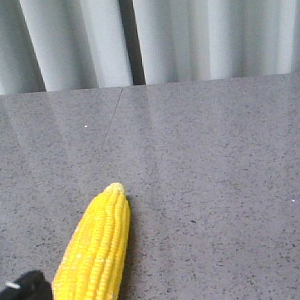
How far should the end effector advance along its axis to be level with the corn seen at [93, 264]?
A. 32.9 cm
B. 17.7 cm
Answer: B
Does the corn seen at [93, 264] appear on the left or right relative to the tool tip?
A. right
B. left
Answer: B
